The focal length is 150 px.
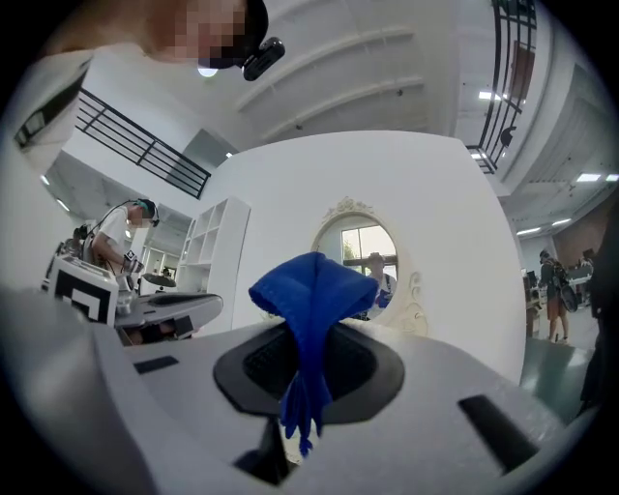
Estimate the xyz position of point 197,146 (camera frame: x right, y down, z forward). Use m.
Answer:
(-3.117, -2.699, 3.071)

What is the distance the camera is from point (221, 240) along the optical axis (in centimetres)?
113.9

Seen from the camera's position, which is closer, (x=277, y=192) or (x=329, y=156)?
(x=329, y=156)

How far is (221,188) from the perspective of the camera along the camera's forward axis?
7.542 feet

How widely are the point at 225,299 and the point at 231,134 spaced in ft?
16.070

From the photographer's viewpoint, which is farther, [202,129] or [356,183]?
[202,129]

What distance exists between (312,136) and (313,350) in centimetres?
175.4

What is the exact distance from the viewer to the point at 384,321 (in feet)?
1.775

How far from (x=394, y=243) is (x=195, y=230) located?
78.48 inches

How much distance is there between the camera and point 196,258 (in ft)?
4.727

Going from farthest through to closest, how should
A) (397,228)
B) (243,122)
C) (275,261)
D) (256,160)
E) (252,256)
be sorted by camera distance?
1. (243,122)
2. (256,160)
3. (252,256)
4. (275,261)
5. (397,228)

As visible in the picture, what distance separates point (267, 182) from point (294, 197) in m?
0.542

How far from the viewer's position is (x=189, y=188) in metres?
2.792

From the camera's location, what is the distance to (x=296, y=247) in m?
0.939

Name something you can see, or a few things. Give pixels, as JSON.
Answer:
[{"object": "blue cloth", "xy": [315, 310]}]

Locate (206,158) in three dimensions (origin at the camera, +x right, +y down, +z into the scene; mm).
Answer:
(-2931, -2420, 3343)

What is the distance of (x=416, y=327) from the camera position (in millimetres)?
466

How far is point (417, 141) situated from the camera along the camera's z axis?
0.745 metres
